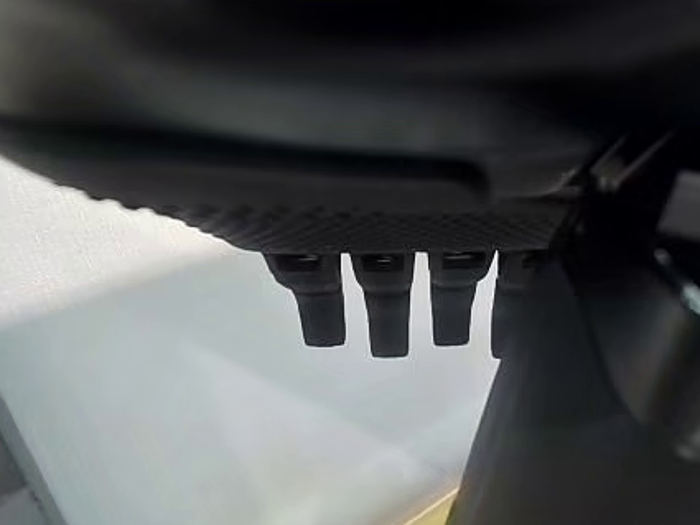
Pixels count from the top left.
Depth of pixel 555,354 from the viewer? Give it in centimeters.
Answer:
5.5 cm
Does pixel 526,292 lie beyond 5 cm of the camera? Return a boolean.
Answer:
true
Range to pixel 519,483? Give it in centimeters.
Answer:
6.0 cm
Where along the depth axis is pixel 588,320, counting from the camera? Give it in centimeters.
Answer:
5.2 cm
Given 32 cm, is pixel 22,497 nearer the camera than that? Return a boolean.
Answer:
true
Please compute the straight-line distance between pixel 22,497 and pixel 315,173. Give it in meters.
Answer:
0.176 m
